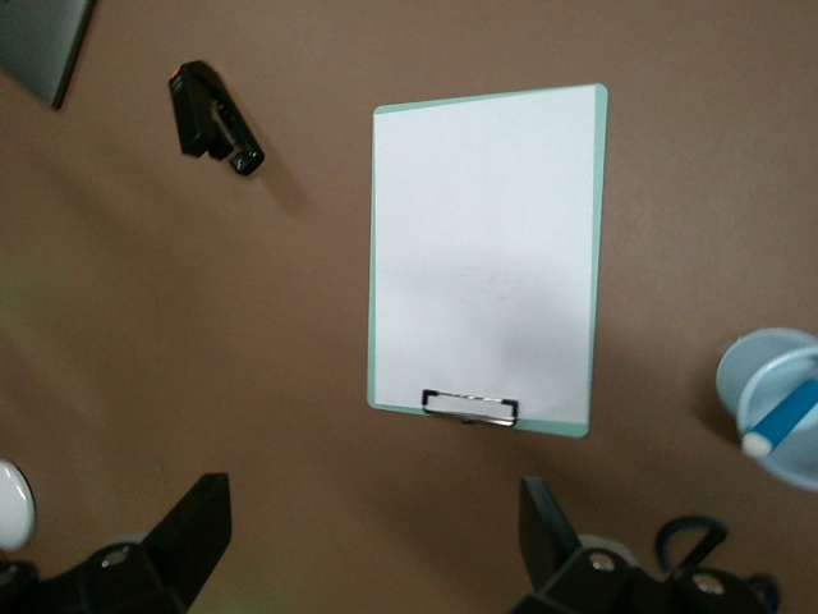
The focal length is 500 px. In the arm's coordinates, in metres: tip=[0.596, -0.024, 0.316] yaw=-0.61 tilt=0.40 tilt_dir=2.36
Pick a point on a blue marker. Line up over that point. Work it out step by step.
Blue marker: pixel (776, 425)
Where the gripper would land: (528, 356)
Offset right in the picture ≈ 0.169 m
Offset up in the picture ≈ -0.023 m
Picture right, in the arm's axes = (cos(yaw), sin(yaw)) = (cos(-0.61), sin(-0.61)) = (0.820, -0.573)
Picture up, in the arm's axes = (-sin(yaw), cos(yaw)) = (0.573, 0.820)
Move = offset right × picture right + offset up × picture up = 0.169 × (0.820, -0.573) + (-0.023) × (0.573, 0.820) = (0.125, -0.116) m
Target = tip + move = (0.596, -0.024) + (0.125, -0.116) = (0.721, -0.140) m
Length of the move = √(0.125² + (-0.116)²) = 0.171 m
Lined up to begin with (within 0.02 m)? 0.171 ≥ 0.02, so no
